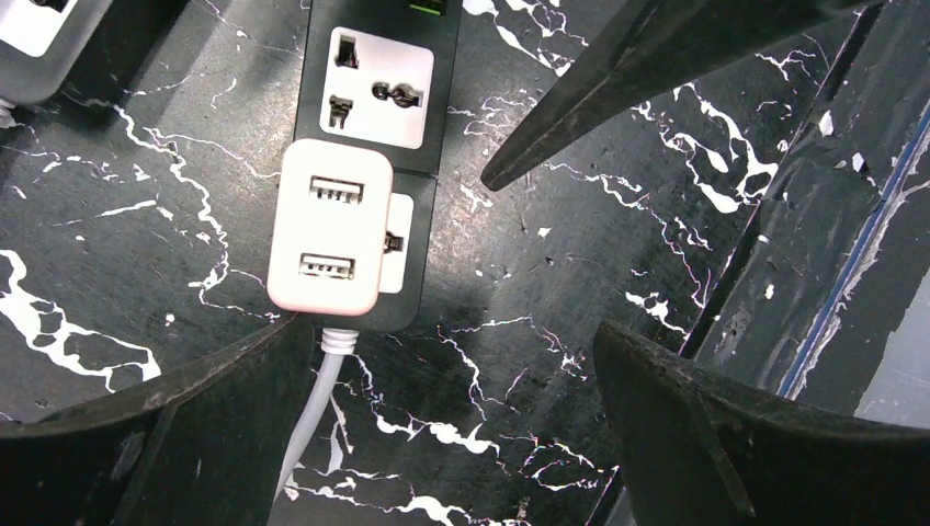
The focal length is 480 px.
Hey, if the robot just pushed the gripper straight forward, would it end up more than 4 centimetres off from the free white outlet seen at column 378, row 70? (yes/no)
Yes
Relative to the black power strip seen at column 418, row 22, is the gripper on the right or the left in this photo?
Right
